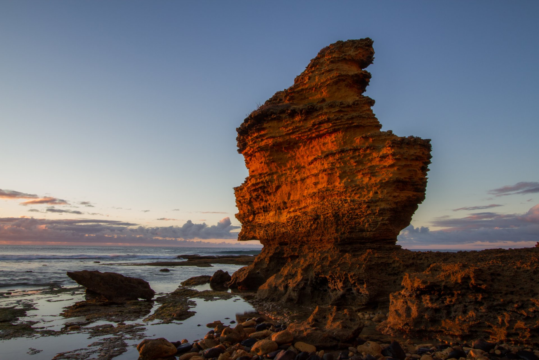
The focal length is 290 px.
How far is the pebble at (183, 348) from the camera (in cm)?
582.0
